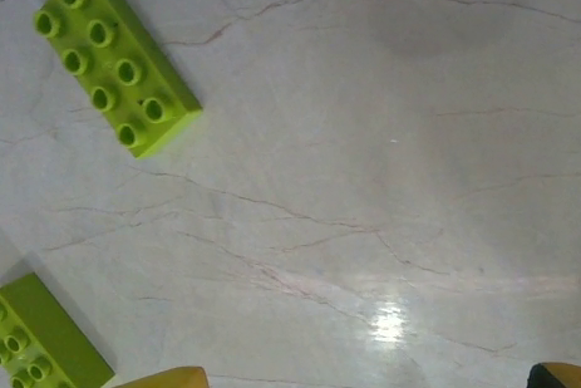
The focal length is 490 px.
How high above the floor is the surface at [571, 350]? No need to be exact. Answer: 0 cm
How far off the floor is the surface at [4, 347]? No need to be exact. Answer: 2 cm
